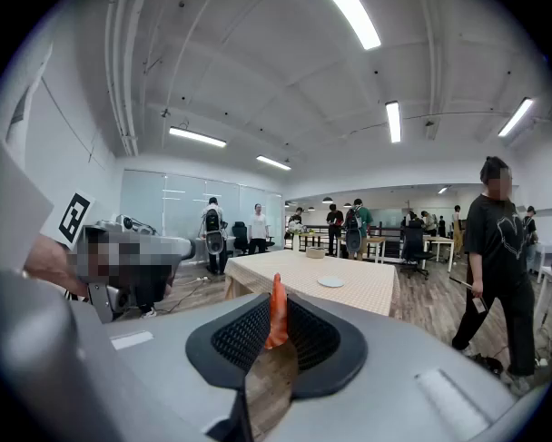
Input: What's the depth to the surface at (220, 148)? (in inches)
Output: 150.5 in.
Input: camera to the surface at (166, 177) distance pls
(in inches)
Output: 112.7 in.
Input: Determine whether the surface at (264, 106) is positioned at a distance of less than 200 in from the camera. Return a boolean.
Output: True
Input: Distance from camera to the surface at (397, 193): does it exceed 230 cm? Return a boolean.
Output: True
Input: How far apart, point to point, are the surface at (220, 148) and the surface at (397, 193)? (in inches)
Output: 281.8 in.
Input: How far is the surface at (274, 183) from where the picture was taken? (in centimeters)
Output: 535.3 cm.
